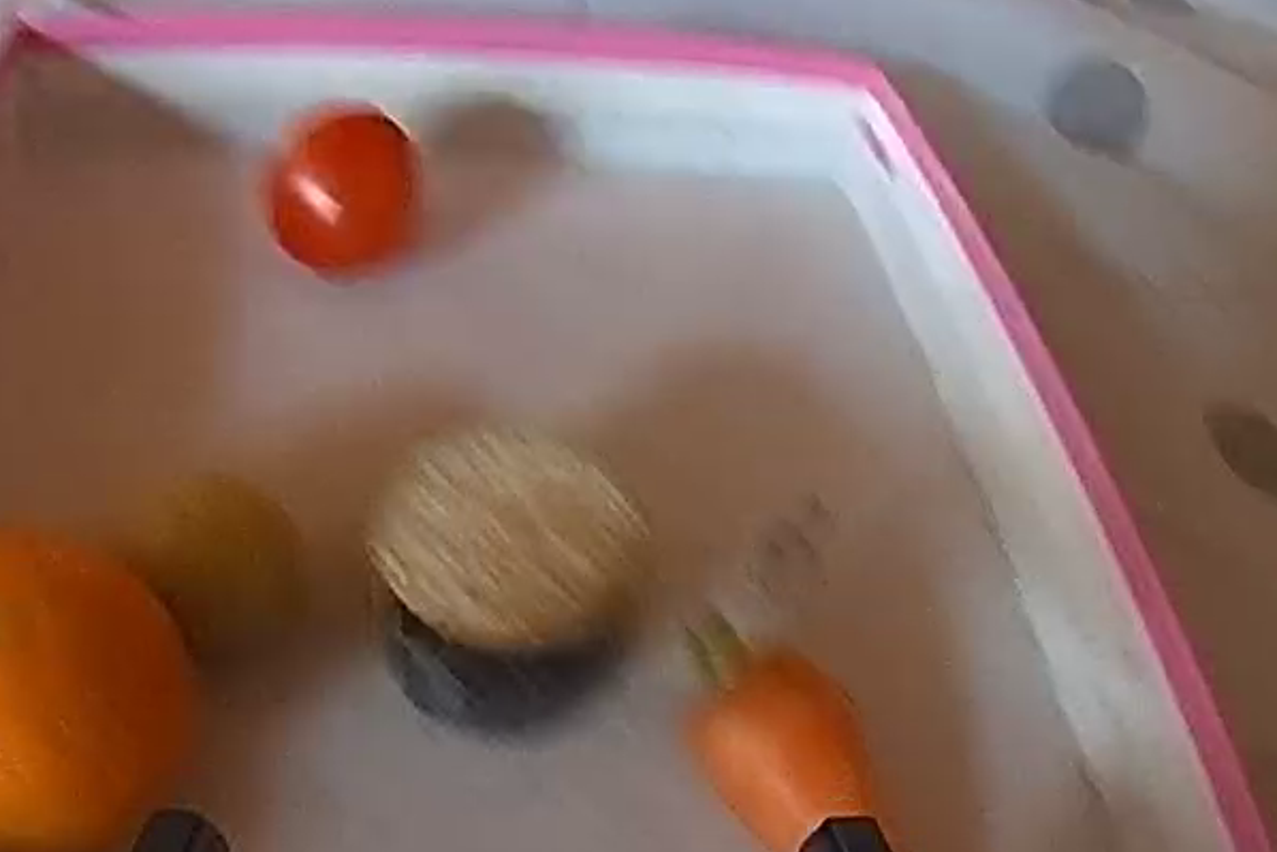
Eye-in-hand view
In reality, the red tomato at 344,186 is 1.1 inches wide.
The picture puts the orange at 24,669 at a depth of 5.6 inches.
